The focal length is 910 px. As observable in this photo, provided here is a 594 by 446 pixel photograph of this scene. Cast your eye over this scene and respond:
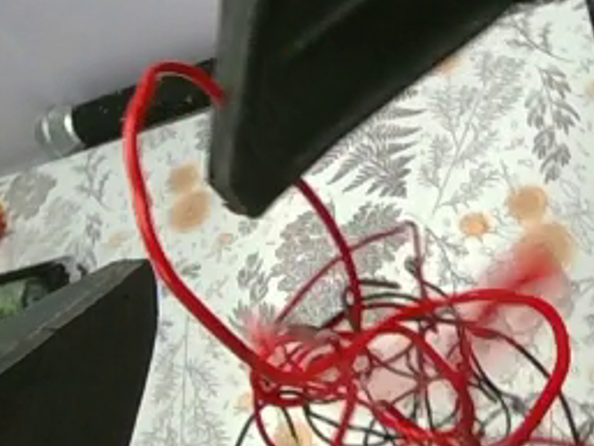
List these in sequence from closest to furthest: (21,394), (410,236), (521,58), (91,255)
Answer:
1. (21,394)
2. (410,236)
3. (521,58)
4. (91,255)

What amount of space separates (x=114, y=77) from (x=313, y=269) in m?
0.318

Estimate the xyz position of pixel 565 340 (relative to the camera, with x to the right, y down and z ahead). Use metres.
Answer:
(0.159, 0.070, 0.527)

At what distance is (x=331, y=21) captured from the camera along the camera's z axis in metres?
0.208

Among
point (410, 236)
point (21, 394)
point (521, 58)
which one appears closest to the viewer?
point (21, 394)

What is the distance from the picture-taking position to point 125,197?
800 mm

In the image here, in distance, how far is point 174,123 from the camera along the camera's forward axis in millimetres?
829

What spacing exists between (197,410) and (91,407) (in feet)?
1.702

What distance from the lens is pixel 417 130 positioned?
68.6 cm

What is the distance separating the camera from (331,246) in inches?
26.01

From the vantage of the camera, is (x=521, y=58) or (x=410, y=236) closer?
(x=410, y=236)

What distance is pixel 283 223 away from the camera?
2.287 feet

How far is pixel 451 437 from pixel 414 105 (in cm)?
28.4

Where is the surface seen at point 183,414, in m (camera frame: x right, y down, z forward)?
(-0.075, 0.130, 0.638)

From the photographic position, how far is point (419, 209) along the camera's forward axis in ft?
2.109

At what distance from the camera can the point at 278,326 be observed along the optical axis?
25.28 inches

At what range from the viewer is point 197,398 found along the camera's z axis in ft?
2.101

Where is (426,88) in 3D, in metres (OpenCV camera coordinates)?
(0.103, -0.106, 0.709)

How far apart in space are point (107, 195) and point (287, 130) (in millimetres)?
623

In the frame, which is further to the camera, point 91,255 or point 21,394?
point 91,255

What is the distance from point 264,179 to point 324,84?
26 mm

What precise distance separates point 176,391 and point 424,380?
0.186 metres

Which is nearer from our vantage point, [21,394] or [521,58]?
[21,394]
